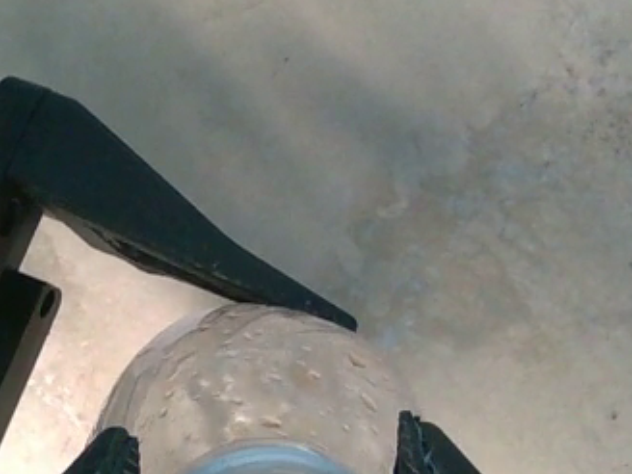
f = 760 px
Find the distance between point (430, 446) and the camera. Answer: 3.3 inches.
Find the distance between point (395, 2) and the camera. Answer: 14.0 inches.
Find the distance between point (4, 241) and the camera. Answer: 6.2 inches.
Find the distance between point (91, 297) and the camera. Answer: 12.9 inches.
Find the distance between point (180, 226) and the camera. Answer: 5.9 inches.
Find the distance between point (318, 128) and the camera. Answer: 13.5 inches.
